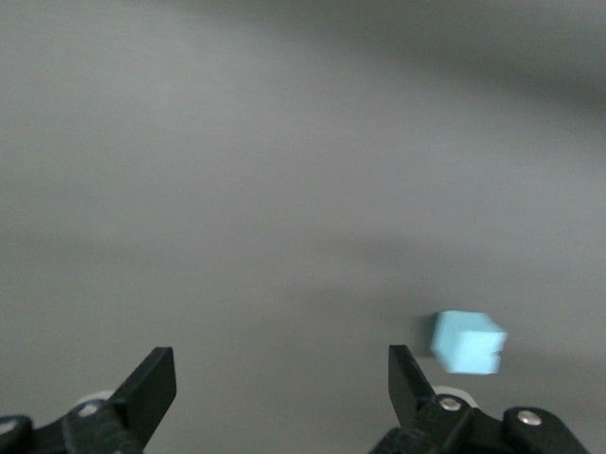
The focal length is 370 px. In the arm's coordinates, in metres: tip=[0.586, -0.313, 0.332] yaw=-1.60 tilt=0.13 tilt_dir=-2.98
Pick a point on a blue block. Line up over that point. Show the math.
Blue block: at (468, 344)
Spot straight below the gripper: (291, 224)
Gap right in the image ≈ 0.232 m
Gap up in the image ≈ -0.159 m
Image right, in the arm's axes = (cos(yaw), sin(yaw)) = (cos(-1.60), sin(-1.60)) = (-0.029, -1.000)
Image up, in the arm's axes = (-sin(yaw), cos(yaw)) = (1.000, -0.029)
Move = gap right * image right + gap up * image up = 0.232 * (-0.029, -1.000) + (-0.159) * (1.000, -0.029) = (-0.166, -0.227) m
Goal = tip + move = (0.586, -0.313) + (-0.166, -0.227) = (0.420, -0.540) m
Distance to move = sqrt((-0.166)^2 + (-0.227)^2) = 0.281 m
Already lined up (within 0.02 m)? 0.281 >= 0.02, so no
